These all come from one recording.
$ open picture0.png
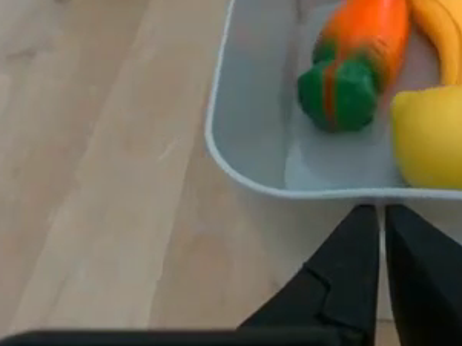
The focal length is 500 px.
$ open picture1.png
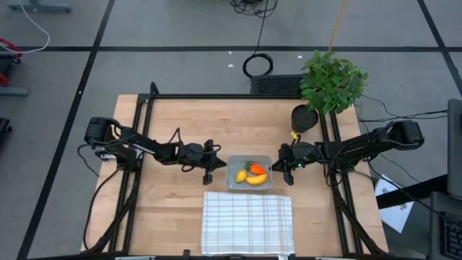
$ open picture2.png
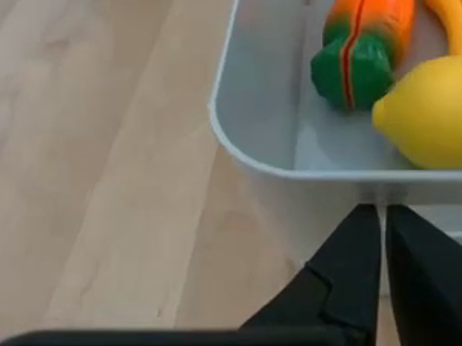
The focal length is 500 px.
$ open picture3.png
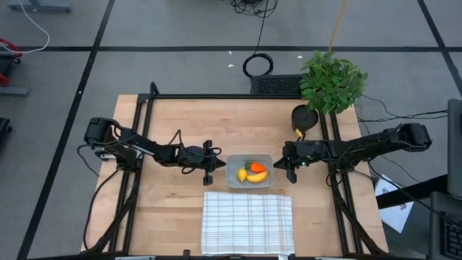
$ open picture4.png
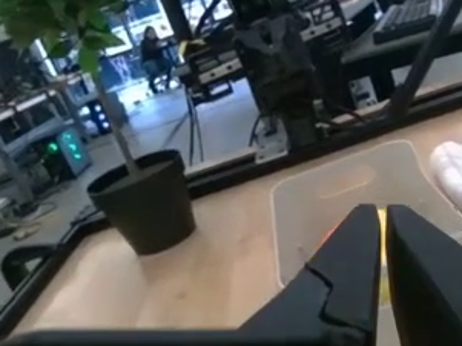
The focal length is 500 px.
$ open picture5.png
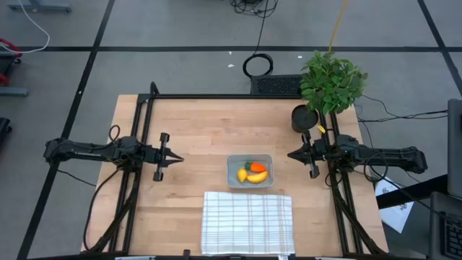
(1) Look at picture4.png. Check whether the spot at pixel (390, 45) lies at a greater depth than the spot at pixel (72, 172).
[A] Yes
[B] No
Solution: [B] No
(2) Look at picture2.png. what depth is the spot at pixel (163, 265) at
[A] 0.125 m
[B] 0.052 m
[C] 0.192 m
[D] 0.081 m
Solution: [C] 0.192 m
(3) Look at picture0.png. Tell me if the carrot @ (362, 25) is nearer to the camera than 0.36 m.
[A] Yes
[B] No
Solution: [A] Yes
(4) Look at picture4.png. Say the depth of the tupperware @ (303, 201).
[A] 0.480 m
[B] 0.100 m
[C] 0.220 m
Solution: [A] 0.480 m
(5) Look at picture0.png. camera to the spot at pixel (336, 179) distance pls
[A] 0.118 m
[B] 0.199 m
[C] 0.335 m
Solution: [B] 0.199 m
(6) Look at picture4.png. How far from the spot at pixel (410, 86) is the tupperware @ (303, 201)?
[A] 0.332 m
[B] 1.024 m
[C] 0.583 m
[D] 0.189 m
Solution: [A] 0.332 m
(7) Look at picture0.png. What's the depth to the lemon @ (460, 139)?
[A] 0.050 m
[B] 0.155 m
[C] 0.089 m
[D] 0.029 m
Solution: [B] 0.155 m
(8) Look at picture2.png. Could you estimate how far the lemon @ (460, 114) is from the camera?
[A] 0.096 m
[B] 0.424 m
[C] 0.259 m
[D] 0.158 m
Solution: [D] 0.158 m
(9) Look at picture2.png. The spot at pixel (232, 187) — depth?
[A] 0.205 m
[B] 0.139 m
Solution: [A] 0.205 m
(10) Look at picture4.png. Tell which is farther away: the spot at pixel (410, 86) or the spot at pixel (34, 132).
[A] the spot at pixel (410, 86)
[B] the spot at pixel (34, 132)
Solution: [B] the spot at pixel (34, 132)
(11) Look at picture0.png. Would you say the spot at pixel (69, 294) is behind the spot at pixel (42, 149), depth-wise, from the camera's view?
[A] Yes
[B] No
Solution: [B] No
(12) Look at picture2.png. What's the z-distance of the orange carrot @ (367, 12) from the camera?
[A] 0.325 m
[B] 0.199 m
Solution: [B] 0.199 m
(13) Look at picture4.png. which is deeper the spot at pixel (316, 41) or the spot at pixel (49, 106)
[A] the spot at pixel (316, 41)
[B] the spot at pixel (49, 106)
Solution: [B] the spot at pixel (49, 106)
